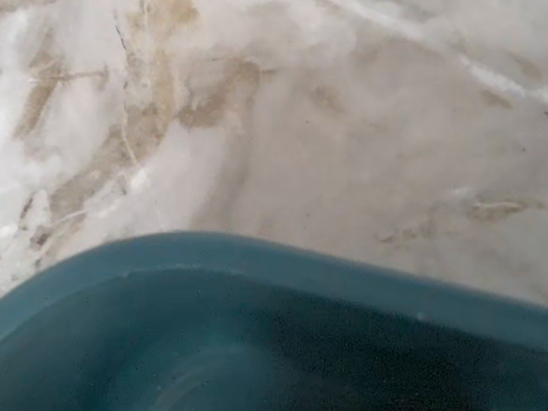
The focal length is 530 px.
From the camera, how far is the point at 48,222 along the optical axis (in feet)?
0.490

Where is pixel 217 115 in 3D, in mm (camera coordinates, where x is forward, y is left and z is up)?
(151, 17, 24)

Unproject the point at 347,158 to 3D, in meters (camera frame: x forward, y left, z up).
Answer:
(0.146, -0.019, 0.012)

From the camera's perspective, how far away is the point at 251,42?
15.5cm

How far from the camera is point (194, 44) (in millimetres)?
156

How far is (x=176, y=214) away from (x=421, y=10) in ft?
0.286

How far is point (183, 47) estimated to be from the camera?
156 mm

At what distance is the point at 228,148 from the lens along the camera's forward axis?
14.9cm

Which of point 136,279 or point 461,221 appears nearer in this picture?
point 136,279

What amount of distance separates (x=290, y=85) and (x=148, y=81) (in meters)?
0.042

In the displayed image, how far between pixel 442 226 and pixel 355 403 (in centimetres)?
4.7

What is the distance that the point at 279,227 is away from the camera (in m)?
0.144

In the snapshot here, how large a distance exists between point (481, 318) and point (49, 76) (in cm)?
13.8

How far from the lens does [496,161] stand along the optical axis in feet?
0.469

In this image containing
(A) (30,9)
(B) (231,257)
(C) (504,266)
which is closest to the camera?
(B) (231,257)

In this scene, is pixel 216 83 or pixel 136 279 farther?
pixel 216 83

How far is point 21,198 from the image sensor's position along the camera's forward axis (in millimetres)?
151
